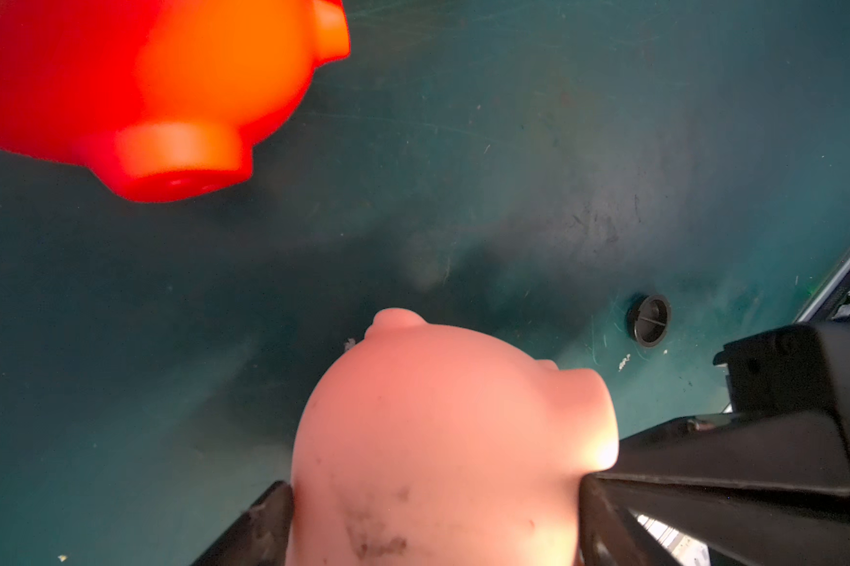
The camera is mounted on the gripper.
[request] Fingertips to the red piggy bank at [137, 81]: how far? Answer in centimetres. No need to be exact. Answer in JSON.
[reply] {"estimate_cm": 11}
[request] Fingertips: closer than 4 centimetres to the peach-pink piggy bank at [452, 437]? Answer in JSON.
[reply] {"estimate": true}
